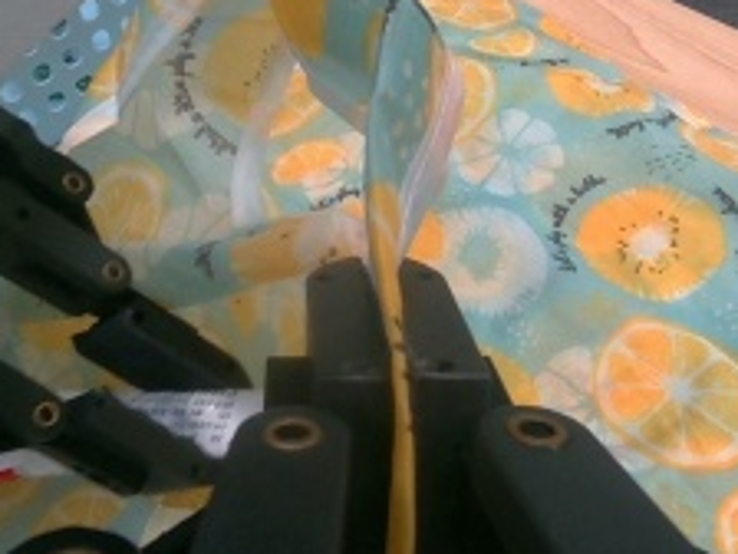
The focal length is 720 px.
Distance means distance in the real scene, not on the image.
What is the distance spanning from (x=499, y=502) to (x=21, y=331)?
0.187 meters

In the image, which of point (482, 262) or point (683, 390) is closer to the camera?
point (683, 390)

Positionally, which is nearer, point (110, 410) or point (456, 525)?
point (456, 525)

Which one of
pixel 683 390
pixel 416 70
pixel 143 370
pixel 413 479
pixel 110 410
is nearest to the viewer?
pixel 413 479

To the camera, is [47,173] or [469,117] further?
[469,117]

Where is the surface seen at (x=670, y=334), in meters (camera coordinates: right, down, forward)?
(0.097, 0.019, 0.242)

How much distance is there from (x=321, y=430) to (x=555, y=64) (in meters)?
0.273

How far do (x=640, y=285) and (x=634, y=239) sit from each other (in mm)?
19

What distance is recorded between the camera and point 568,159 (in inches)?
11.23

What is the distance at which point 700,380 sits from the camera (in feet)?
0.764

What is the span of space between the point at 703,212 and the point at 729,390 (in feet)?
0.223

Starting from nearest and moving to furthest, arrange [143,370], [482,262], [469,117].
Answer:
[143,370], [482,262], [469,117]

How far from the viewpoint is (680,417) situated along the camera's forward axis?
227 millimetres

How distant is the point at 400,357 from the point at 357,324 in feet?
0.035

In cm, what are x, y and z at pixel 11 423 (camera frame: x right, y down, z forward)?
(-6.9, 2.8, 13.2)

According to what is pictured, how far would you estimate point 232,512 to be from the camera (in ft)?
0.197

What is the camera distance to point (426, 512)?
0.261 feet

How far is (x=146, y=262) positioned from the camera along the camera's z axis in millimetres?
196

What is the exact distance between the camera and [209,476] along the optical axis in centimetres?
16.0

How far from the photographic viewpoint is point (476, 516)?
77 millimetres

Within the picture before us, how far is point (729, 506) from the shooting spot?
0.698 feet

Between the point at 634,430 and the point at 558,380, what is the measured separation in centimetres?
2.6

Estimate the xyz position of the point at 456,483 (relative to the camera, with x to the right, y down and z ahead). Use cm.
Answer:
(0.9, 2.3, 8.0)
